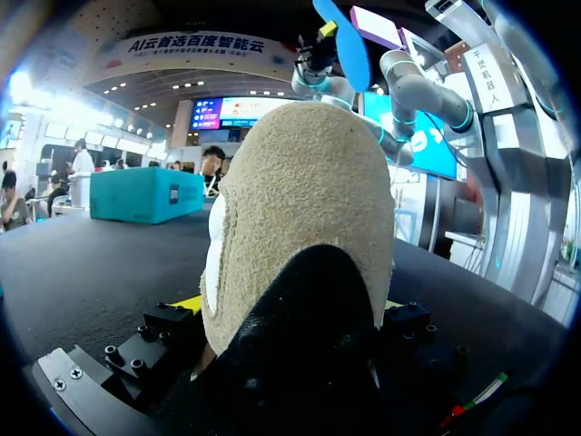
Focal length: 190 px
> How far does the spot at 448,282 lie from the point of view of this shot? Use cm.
The spot at 448,282 sits about 19.0 cm away.
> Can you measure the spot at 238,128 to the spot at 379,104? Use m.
roughly 6.044 m
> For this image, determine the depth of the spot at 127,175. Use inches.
13.8 in or so.
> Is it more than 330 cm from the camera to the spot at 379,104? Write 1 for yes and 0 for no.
0
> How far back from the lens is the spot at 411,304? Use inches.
It's roughly 2.9 in from the lens.
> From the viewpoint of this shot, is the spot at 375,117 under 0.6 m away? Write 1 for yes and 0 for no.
0
